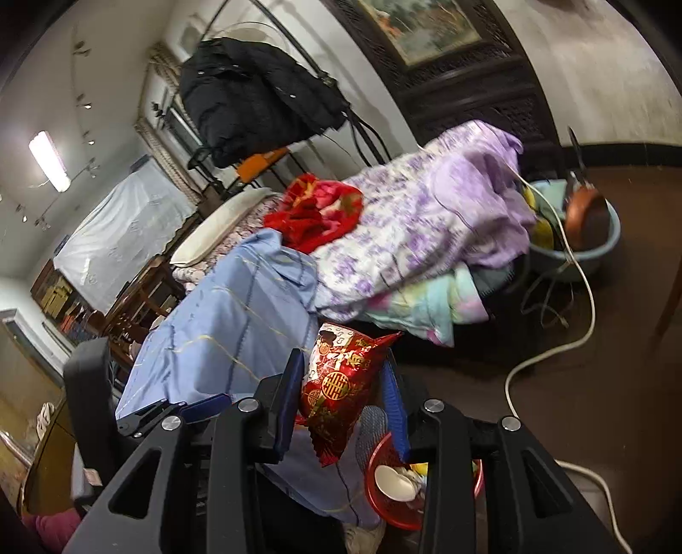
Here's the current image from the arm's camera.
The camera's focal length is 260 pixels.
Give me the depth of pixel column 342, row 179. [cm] Depth: 153.6cm.
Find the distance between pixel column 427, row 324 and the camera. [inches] The camera is 18.2in from pixel column 427, row 324.
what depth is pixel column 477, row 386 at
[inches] 21.4in.
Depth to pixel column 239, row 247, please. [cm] It's roughly 66.4cm from the lens.
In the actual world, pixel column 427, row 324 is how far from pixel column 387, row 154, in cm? Around 107.8cm, point to point.
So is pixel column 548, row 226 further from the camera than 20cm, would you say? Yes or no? Yes
